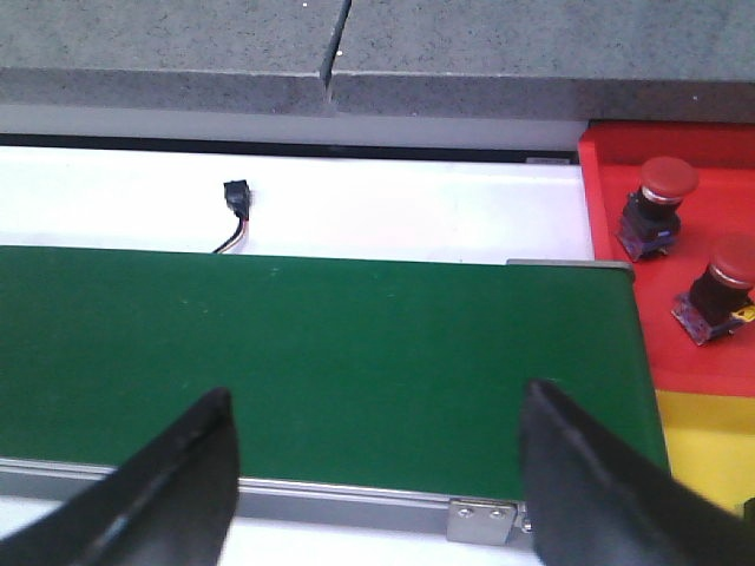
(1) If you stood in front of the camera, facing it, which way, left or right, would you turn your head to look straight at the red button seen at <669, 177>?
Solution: left
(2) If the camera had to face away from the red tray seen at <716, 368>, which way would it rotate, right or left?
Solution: left
